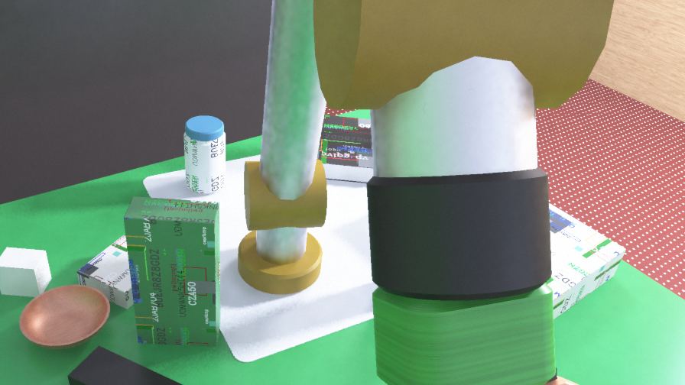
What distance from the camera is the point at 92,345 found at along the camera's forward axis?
2.427 ft

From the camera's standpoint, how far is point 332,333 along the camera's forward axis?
0.794m

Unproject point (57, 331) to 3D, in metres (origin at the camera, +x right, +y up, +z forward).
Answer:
(-0.338, -0.165, 0.747)

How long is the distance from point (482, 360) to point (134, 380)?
1.739 ft

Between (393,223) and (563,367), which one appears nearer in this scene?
(393,223)

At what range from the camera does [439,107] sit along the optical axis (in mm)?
232

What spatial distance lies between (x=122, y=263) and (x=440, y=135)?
677 millimetres

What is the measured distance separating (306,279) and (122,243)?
253 mm

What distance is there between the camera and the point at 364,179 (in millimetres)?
1082

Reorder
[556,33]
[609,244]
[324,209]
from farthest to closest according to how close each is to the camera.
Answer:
[609,244], [324,209], [556,33]

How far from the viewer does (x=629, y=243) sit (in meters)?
2.181

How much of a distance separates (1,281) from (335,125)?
2.016ft

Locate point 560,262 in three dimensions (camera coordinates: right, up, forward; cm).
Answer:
(30.2, -9.7, 87.3)

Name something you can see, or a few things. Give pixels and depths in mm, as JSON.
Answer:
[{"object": "block", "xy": [24, 272], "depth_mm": 770}, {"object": "box", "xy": [174, 270], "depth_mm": 684}, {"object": "jar", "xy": [205, 154], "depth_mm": 960}, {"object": "book", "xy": [346, 149], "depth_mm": 1107}]

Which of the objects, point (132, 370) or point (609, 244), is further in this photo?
point (609, 244)

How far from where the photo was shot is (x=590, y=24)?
232mm

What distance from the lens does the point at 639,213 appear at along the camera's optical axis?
234.3 cm

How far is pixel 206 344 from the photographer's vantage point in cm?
75.2
